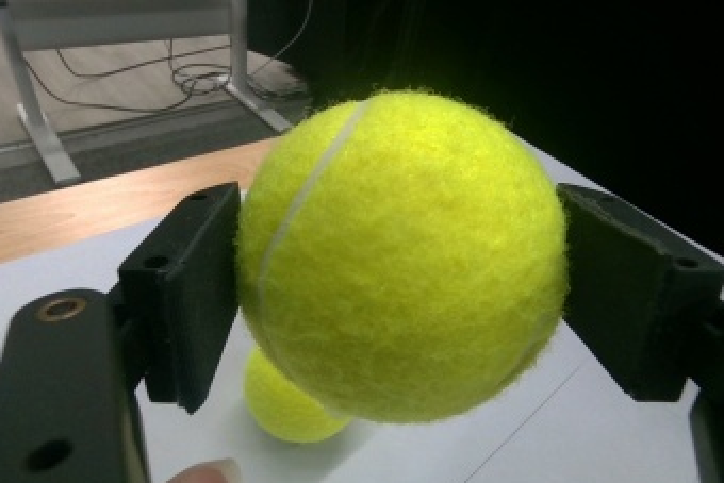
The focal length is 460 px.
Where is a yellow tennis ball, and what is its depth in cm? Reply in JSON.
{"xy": [292, 418], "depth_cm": 22.8}
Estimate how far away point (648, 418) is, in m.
0.321
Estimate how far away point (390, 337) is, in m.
0.082
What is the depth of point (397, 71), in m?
1.536
